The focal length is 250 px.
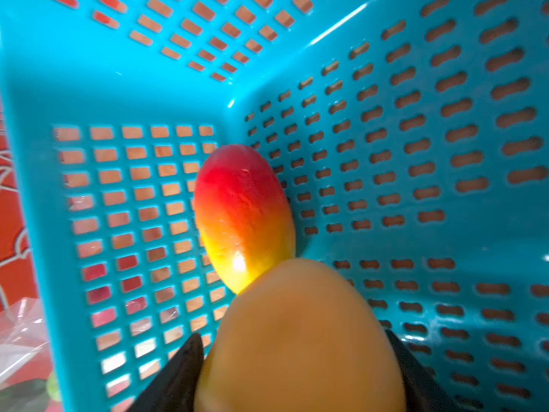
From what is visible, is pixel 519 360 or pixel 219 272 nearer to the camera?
pixel 519 360

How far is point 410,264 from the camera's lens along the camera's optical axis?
0.352ft

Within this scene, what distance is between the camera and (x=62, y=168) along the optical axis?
12.6 cm

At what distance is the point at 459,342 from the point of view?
9.7 cm

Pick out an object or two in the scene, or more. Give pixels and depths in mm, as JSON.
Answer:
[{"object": "yellow potato", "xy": [299, 364], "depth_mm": 65}]

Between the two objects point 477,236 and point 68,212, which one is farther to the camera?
point 68,212

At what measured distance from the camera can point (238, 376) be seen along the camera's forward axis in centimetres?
6.8

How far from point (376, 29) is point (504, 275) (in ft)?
0.335

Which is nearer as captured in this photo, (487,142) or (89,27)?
(487,142)

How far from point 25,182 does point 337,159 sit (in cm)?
14.1

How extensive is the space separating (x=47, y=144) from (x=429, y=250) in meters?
0.176

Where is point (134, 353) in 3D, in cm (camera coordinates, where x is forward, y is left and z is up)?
(13.6, 7.1, -7.0)

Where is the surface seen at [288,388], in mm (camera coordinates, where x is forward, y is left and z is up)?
(63, -4, -42)

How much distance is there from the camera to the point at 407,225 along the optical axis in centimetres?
10.4

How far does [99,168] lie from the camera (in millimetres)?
134

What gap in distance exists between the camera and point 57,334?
0.121m

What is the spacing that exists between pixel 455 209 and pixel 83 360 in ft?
0.562

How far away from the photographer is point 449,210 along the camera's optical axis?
0.304ft
